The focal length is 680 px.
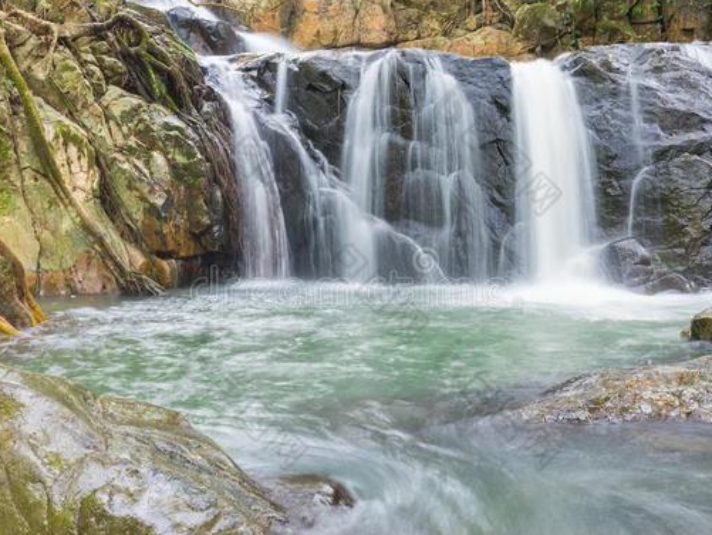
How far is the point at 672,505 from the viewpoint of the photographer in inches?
117

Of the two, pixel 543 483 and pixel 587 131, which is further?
pixel 587 131

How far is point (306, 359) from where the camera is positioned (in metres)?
5.82

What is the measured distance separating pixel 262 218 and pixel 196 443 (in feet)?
26.4

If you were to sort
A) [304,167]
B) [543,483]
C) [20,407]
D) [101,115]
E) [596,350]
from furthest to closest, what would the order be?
[304,167] → [101,115] → [596,350] → [543,483] → [20,407]

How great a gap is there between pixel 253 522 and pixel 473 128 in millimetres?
9820

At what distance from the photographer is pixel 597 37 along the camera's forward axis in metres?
15.8

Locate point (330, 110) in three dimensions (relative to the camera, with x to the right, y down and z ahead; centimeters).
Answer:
(-43, -267, 1156)

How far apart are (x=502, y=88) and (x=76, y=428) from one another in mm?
10481

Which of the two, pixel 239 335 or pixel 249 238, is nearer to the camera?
pixel 239 335

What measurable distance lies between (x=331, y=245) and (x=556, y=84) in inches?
187

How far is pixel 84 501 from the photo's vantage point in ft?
6.80

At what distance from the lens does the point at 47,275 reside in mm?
8191

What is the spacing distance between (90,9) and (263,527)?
33.9ft

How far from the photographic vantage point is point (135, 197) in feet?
29.3

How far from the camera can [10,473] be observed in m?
2.09

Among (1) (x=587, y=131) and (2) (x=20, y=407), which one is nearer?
(2) (x=20, y=407)

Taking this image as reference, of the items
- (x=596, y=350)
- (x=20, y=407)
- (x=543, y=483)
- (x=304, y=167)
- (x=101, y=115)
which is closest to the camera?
(x=20, y=407)

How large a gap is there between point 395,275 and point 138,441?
8.39 metres

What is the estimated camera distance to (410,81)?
11.5m

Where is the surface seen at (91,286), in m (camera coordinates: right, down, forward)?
(-3.27, 0.24, 8.43)

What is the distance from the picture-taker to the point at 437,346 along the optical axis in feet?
20.6

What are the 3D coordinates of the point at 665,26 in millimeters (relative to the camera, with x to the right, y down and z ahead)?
(6924, -5383, 15150)
